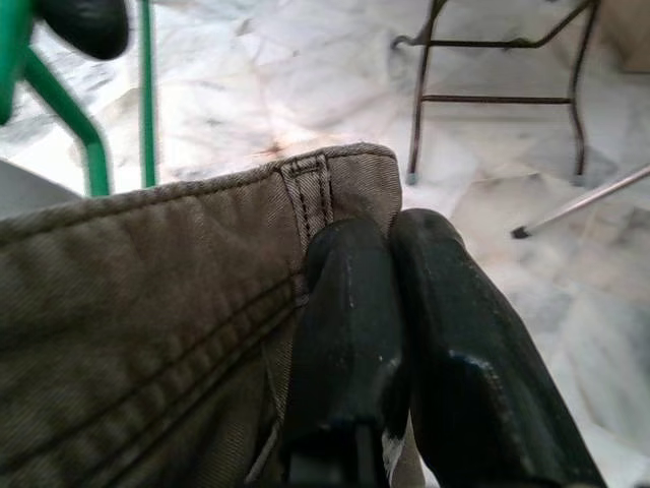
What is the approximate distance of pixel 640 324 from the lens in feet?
2.902

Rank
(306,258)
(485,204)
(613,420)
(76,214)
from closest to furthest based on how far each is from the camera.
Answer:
(76,214) → (306,258) → (613,420) → (485,204)

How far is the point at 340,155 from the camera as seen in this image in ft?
0.344

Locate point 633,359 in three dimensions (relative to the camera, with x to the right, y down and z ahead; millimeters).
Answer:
(645, 249, 853)

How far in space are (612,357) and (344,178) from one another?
0.994m

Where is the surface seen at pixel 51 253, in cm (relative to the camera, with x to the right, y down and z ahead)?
(-3.9, 0.2, 5.8)

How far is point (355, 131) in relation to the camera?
1160 mm

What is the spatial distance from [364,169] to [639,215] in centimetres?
120.9

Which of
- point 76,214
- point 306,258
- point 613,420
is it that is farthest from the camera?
point 613,420

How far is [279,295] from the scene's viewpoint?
0.337 ft

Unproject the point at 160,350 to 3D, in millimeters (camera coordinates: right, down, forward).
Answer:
(-30, 20, 75)

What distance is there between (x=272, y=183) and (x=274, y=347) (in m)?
0.040

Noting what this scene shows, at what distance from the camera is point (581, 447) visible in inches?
2.32

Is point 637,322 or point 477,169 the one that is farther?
point 477,169

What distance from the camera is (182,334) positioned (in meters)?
0.079

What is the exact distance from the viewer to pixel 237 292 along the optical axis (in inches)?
3.63

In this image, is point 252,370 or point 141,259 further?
point 252,370

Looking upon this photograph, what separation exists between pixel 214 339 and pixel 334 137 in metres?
1.107

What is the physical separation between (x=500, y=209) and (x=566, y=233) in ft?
0.537

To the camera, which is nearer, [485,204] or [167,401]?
[167,401]

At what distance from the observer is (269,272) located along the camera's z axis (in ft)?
0.327

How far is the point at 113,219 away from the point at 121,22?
82 mm

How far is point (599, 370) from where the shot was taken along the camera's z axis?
841 mm
